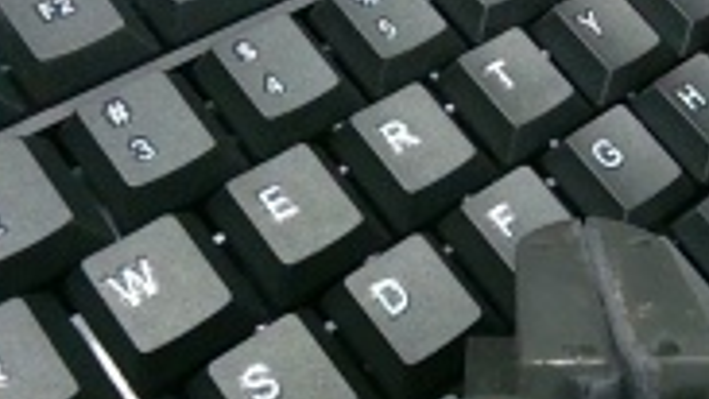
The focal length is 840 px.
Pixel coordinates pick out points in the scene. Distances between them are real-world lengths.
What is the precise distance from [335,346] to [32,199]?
0.04 meters

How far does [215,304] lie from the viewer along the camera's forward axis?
0.10 m

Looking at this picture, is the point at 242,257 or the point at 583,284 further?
the point at 242,257

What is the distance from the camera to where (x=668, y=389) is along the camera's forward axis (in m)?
0.07

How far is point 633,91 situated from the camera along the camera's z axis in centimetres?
12.8

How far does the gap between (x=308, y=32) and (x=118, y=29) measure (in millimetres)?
26

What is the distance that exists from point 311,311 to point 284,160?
20 mm

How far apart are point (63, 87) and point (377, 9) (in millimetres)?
43

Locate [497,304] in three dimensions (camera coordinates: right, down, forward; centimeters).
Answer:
(1.8, 1.3, 10.5)

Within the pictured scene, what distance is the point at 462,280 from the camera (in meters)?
0.11

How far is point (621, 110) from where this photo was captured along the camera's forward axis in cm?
12.1

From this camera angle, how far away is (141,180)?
0.11m

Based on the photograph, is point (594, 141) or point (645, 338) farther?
point (594, 141)

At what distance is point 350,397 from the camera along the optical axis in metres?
0.10

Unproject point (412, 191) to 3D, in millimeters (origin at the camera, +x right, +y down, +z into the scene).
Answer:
(8, -1, 112)

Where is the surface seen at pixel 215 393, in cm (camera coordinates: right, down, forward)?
(-1.5, 2.2, 10.0)

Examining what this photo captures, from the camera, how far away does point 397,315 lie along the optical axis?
0.10 m

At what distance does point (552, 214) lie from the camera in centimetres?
11.3

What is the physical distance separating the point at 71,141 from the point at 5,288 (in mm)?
20

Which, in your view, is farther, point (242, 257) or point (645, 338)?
point (242, 257)

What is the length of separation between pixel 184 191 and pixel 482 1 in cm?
5.2
